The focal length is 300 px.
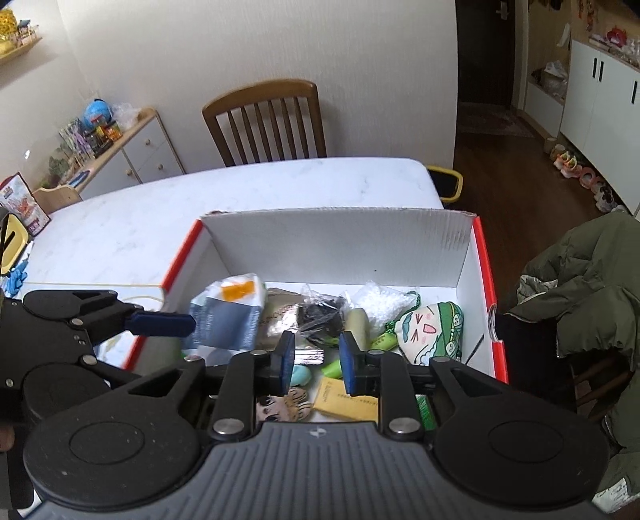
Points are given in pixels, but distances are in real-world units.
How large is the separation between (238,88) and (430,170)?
867 millimetres

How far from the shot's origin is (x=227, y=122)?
3.443 feet

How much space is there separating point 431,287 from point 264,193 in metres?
0.316

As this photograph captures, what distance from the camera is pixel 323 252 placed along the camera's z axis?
30.7cm

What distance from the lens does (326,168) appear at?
0.505 metres

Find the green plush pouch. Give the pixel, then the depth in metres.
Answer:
(430, 332), 0.240 metres

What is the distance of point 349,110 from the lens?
42.01 inches

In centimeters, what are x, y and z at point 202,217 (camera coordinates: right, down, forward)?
(-12.1, -5.3, 29.7)

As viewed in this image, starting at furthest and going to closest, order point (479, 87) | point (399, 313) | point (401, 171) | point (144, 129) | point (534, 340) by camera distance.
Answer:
point (479, 87) → point (144, 129) → point (534, 340) → point (401, 171) → point (399, 313)

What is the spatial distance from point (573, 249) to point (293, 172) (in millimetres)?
561

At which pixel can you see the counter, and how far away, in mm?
[239,192], 507 mm

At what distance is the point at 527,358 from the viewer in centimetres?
49.2

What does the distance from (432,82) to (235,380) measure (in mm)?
1215

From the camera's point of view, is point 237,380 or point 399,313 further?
point 399,313

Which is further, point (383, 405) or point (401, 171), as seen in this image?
point (401, 171)

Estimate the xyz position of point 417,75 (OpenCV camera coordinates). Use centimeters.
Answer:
(37.7, -72.0, 91.3)

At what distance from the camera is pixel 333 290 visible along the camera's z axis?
33.8 centimetres

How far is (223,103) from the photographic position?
37.42 inches

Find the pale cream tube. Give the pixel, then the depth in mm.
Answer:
[357,322], 258 mm

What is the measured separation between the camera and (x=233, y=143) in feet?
3.676
